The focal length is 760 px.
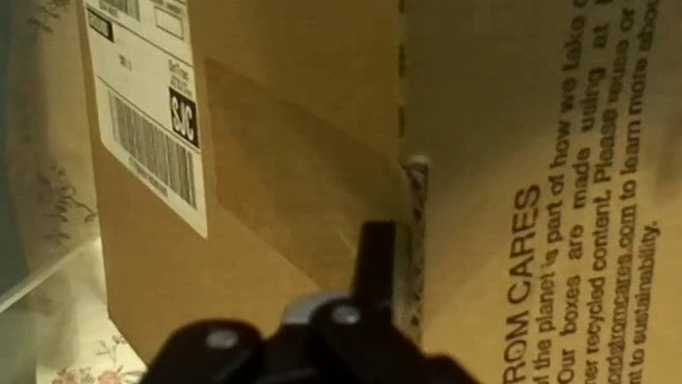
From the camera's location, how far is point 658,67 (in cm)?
17.8

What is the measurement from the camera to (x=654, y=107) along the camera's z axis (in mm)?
182

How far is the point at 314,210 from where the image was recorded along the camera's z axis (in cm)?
19.7

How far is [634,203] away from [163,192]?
0.173m

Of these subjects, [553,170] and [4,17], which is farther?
[4,17]

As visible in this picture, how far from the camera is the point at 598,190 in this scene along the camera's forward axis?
185 mm

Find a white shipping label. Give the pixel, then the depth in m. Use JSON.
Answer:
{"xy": [131, 3], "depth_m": 0.280}

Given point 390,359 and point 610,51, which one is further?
point 610,51

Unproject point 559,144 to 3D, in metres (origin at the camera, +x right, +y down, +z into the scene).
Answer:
(0.051, -0.011, 0.175)

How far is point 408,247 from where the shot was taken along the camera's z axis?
0.169 m

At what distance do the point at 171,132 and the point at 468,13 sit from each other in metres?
0.147

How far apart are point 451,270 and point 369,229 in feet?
0.096

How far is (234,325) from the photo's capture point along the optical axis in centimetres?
12.0

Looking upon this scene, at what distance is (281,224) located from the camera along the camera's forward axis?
21.5 cm

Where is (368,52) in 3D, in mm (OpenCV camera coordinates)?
(6, -30, 161)

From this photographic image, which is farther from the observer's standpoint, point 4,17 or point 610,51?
point 4,17

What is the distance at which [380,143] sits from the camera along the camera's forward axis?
0.541 ft

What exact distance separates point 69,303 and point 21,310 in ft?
0.139
